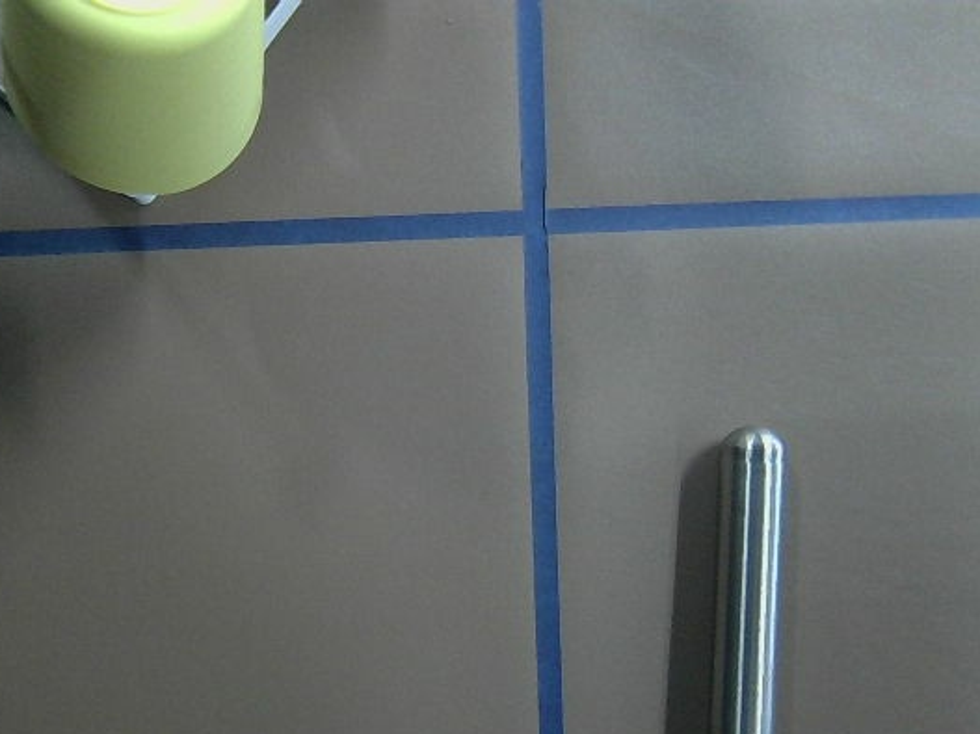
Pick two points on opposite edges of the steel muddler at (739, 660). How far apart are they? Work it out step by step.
Actual size ≈ 2.3 cm
Edge pixels: (714, 659), (776, 662)
Size in pixels = √((776 − 714)² + (662 − 659)²) = 62 px
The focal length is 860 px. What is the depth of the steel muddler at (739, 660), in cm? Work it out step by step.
Distance = focal length × actual size / size in pixels = 860 × 2.3 / 62 = 31.9 cm
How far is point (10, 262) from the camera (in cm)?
34.0
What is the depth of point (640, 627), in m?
0.350
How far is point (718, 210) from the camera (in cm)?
34.0
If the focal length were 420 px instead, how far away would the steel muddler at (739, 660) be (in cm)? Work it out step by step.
Distance = focal length × actual size / size in pixels = 420 × 2.3 / 62 = 15.6 cm
